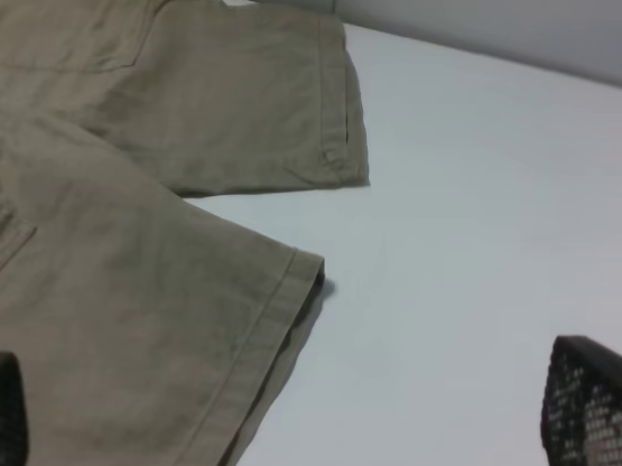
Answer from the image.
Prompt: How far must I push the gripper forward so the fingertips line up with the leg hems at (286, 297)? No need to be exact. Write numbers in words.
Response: Eleven inches.

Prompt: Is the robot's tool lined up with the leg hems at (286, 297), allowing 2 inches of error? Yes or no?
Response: No.

